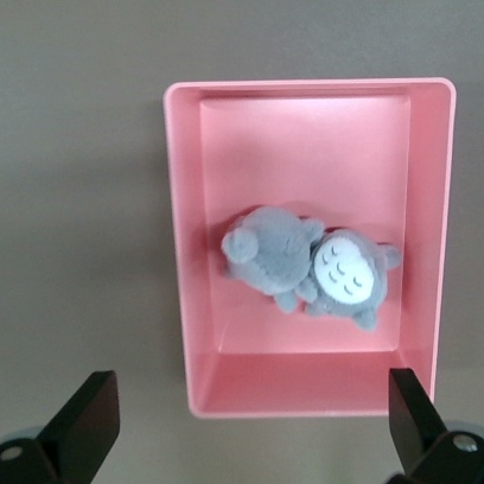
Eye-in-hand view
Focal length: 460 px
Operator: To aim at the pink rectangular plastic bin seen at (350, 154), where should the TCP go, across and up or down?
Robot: Right 8.4 cm / up 8.1 cm
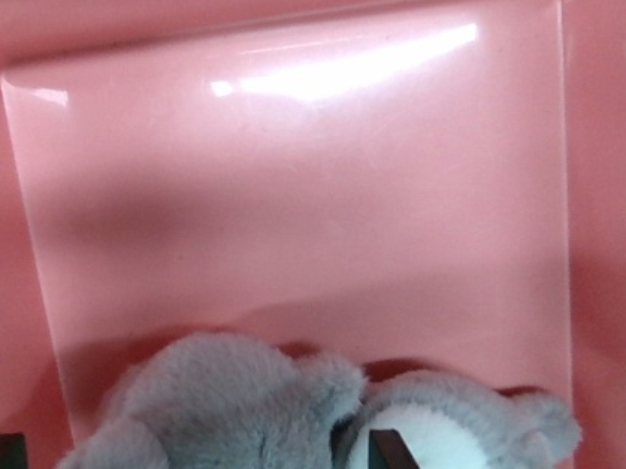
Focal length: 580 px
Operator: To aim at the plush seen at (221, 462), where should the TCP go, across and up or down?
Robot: Right 0.6 cm / down 1.6 cm
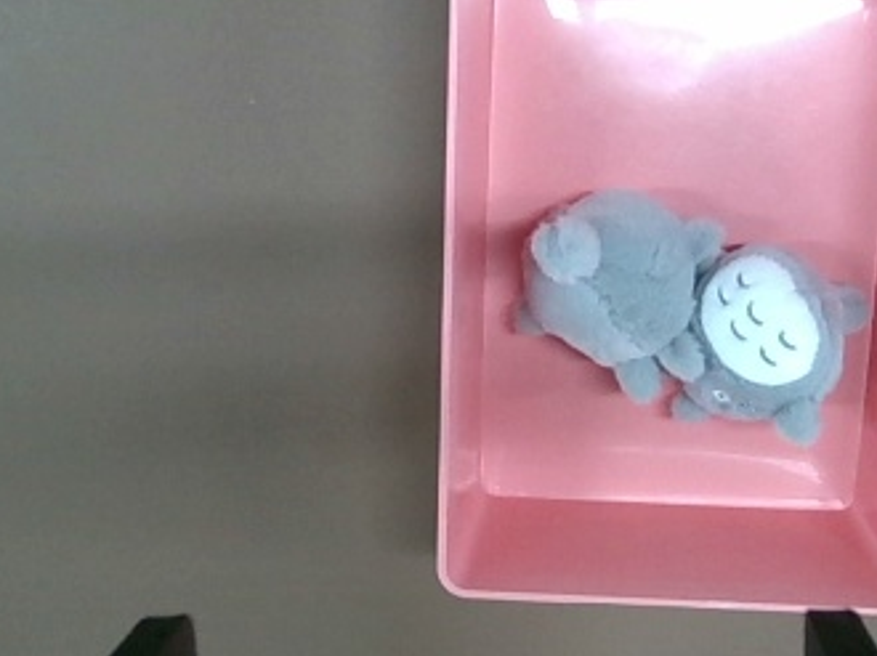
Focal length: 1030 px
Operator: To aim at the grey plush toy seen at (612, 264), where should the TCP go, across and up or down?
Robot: Right 3.5 cm / up 1.6 cm
